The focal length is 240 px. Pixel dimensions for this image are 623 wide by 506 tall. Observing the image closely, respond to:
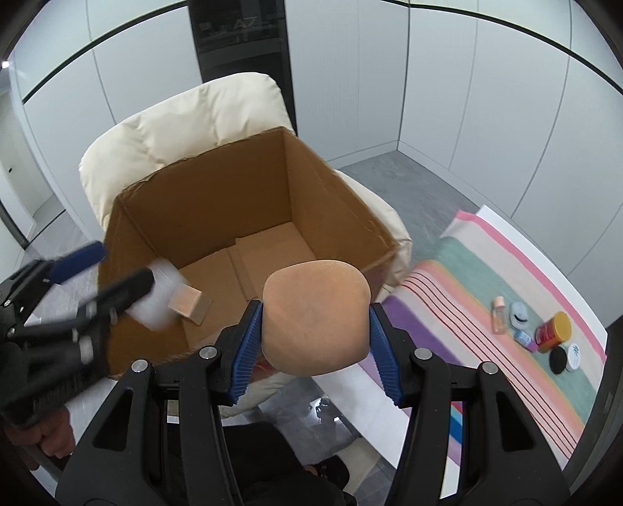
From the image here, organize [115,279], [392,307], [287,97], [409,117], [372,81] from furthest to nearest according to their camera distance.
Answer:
[409,117] → [372,81] → [287,97] → [392,307] → [115,279]

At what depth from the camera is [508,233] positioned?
41.5cm

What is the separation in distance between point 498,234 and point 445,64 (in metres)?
1.042

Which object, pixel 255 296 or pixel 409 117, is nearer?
pixel 255 296

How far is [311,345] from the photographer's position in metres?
0.105

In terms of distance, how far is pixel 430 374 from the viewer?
62 mm

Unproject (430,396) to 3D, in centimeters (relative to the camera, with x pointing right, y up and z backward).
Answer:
(3.4, -4.4, -5.3)

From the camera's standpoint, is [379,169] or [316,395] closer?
[316,395]

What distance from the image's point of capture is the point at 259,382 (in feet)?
1.068

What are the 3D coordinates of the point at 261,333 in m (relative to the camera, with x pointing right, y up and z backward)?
(-0.025, -0.043, -0.111)

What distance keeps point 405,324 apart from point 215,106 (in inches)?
22.81

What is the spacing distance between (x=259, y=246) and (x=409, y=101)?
4.412 feet

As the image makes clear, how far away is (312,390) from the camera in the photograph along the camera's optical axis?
2.144 feet

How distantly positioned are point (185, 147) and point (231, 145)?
21.4cm

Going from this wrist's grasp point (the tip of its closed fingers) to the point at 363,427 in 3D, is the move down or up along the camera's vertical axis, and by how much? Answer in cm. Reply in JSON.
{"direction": "down", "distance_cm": 19.5}

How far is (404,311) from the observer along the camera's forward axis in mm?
333

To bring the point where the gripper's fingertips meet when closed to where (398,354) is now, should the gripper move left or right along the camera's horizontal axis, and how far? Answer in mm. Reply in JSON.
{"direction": "right", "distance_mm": 30}

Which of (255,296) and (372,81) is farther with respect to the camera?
(372,81)

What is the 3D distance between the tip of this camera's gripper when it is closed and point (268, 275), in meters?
0.310

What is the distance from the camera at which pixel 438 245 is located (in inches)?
16.67

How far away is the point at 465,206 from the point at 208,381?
1.410m

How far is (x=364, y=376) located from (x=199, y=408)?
0.283 m

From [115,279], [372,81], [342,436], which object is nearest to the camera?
[115,279]

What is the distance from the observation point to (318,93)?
0.973m

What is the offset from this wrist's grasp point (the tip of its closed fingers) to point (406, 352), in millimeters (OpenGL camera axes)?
(33, -3, 52)

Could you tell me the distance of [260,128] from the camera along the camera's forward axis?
1.605ft

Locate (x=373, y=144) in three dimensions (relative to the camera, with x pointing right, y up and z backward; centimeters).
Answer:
(38.7, 63.6, -138.5)
